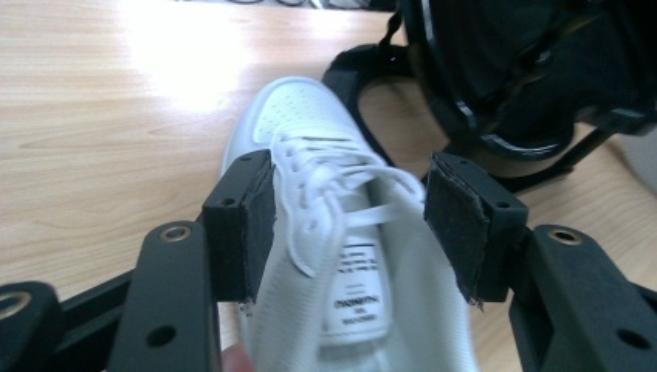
How far is the point at (513, 148) from me, looking through this camera in centimeters? Roughly is fine.
Approximately 18 centimetres.

How far do you reckon the point at (513, 148) is from the point at (536, 62) in centimeters? Roughly is fine.
Approximately 5 centimetres.

Tell me the distance from the camera to the point at (474, 70). In centimeters, please. Roughly is fine.
Approximately 20 centimetres.

Is the point at (357, 59) less than 90 centimetres from the camera? Write 1 for yes and 0 for no.
1

Judge whether the point at (507, 265) lies more than 20 centimetres away from the camera. Write 1 for yes and 0 for no.
0

